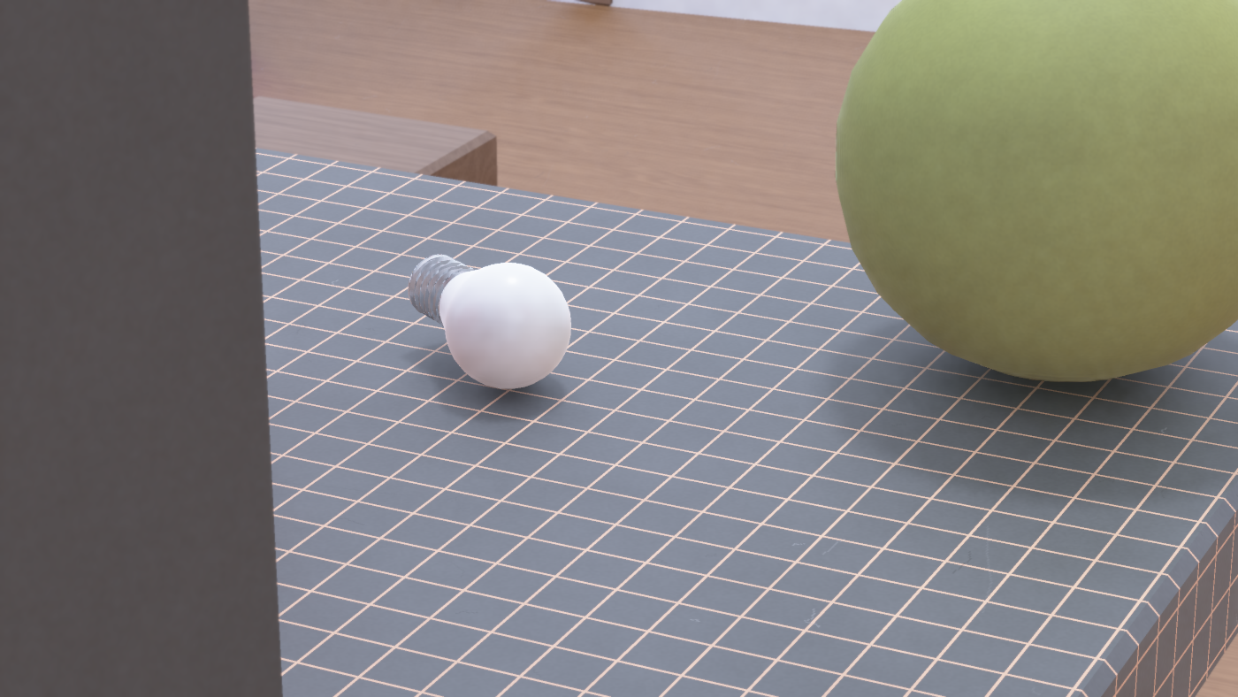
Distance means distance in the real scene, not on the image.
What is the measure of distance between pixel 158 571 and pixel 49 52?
48mm

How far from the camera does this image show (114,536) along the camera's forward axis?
0.826 feet

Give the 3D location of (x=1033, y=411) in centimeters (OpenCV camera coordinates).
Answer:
(7.3, 1.1, 54.1)

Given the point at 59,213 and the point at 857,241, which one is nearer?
the point at 59,213

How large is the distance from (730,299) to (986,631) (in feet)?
0.472

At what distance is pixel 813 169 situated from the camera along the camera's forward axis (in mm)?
2843

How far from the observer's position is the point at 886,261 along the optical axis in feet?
1.755

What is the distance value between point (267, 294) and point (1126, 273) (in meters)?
0.173

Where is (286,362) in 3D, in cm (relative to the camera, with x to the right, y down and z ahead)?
(-6.1, 0.3, 56.3)

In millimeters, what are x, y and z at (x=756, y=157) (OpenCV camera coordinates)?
(129, -179, 2878)

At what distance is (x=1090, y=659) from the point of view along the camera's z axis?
17.88 inches

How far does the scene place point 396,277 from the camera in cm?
60.4

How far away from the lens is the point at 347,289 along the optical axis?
598 mm

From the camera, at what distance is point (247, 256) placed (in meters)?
0.259

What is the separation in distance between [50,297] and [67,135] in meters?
0.013

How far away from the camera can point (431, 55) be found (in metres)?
3.192

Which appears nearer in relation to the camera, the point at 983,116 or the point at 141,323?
the point at 141,323

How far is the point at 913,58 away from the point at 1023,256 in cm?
4.0

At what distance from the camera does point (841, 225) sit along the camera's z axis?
106.24 inches
